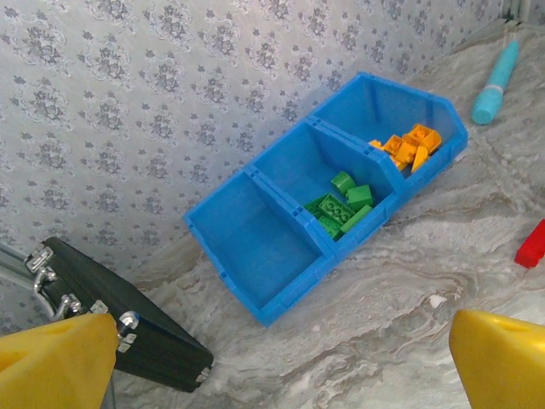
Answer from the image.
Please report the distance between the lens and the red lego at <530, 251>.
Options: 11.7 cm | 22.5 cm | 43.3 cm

43.3 cm

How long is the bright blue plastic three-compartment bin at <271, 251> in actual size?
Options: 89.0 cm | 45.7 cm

45.7 cm

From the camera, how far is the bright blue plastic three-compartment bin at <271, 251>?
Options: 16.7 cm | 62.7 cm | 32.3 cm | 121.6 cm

62.7 cm

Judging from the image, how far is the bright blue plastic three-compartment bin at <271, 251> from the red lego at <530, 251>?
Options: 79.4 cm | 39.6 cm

39.6 cm

